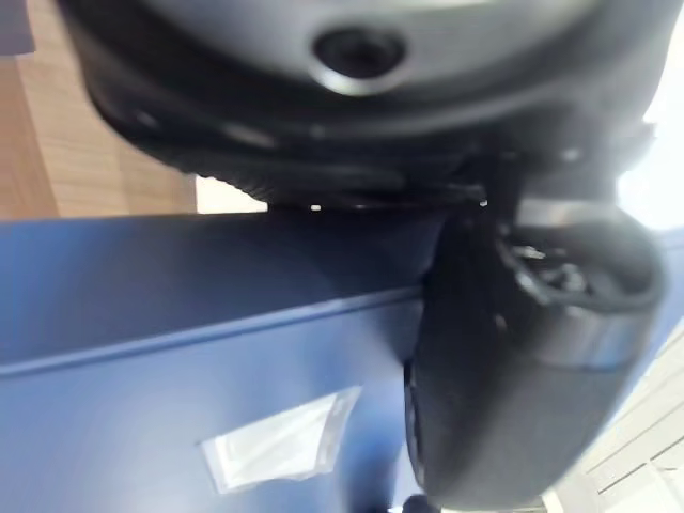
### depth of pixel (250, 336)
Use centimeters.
6.1

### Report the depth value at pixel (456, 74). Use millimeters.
43

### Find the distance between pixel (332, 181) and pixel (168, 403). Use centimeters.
5.4

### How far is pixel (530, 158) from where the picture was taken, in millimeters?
49

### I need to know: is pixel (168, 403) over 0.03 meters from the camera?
yep

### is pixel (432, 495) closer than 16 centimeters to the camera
yep

